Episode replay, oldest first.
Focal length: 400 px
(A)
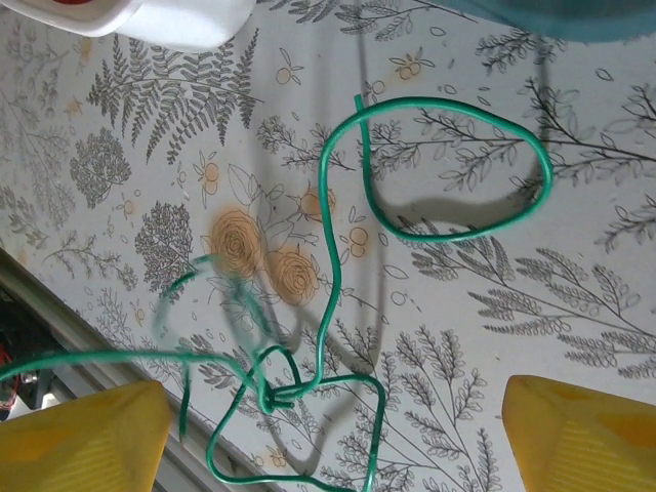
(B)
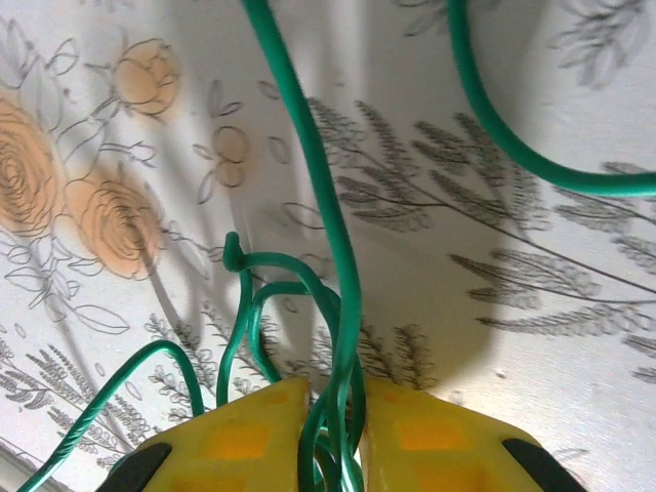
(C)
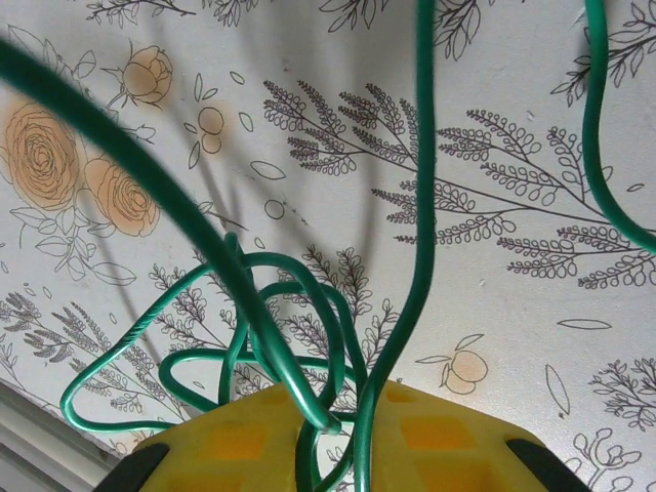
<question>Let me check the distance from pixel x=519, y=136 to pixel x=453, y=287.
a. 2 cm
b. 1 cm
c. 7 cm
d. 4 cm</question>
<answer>d. 4 cm</answer>
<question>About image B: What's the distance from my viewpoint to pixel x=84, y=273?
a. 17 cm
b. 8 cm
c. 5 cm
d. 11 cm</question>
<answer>d. 11 cm</answer>
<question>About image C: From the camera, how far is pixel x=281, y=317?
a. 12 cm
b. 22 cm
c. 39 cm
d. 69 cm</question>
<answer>a. 12 cm</answer>
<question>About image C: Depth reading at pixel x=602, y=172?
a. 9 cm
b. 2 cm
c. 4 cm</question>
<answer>a. 9 cm</answer>
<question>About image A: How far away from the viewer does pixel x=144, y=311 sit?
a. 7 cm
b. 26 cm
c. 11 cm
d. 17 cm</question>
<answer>b. 26 cm</answer>
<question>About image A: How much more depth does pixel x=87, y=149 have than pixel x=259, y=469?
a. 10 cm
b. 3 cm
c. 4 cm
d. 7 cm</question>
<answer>d. 7 cm</answer>
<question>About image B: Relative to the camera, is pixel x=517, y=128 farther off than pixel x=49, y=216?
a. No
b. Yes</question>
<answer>a. No</answer>
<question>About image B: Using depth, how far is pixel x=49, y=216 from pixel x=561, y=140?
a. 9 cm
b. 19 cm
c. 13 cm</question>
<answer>c. 13 cm</answer>
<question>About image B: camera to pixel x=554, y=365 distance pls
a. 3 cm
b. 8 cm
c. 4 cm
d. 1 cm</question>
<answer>b. 8 cm</answer>
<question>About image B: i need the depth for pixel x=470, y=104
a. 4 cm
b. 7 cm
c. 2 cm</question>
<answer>b. 7 cm</answer>
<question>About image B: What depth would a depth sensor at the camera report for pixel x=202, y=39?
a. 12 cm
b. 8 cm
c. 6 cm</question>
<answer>b. 8 cm</answer>
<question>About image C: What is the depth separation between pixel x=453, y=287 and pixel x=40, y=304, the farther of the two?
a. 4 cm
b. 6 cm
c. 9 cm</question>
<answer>b. 6 cm</answer>
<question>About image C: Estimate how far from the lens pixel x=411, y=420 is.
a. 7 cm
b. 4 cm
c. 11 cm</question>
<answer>a. 7 cm</answer>
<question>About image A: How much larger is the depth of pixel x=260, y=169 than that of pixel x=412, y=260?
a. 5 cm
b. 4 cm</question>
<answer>b. 4 cm</answer>
